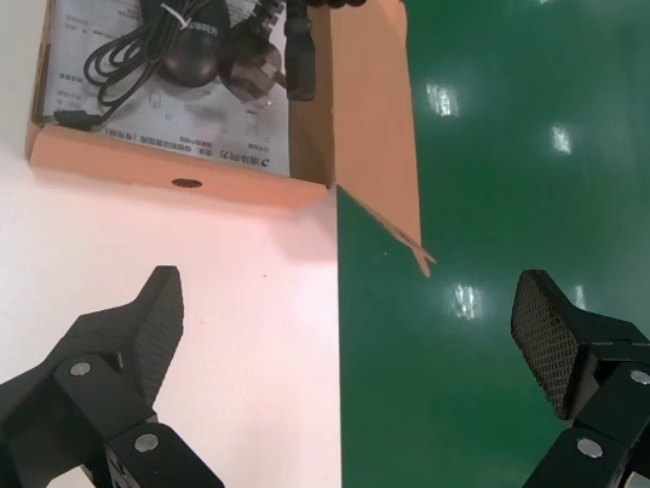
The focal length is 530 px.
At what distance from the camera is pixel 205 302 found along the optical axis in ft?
1.086

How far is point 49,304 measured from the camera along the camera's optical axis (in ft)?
0.947

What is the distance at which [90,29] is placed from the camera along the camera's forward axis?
332 mm

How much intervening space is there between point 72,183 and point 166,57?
0.101 m

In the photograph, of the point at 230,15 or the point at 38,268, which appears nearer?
the point at 38,268

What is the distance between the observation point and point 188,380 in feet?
1.039

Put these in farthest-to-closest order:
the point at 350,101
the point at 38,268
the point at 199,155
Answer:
the point at 350,101, the point at 199,155, the point at 38,268

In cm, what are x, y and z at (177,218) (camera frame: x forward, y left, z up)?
(33.3, 9.3, 1.6)

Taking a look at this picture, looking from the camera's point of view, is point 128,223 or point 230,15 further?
point 230,15

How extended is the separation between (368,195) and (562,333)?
309 mm

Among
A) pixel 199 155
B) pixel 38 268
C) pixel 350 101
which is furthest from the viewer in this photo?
pixel 350 101

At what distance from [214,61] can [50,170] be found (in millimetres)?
129

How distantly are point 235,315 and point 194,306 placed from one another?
0.027m

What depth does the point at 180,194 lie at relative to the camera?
13.25 inches

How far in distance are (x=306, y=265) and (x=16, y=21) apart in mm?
233

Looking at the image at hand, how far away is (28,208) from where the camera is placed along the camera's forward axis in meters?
0.294

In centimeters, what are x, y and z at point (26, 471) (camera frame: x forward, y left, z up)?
(9.2, 5.3, -4.0)

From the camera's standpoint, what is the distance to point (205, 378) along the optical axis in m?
0.322

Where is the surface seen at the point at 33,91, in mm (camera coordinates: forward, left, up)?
(289, 161, 84)

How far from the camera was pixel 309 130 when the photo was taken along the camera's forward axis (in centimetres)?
36.7

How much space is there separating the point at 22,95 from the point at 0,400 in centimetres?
26.9

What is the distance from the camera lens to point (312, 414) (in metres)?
0.351

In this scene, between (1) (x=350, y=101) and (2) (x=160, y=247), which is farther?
(1) (x=350, y=101)
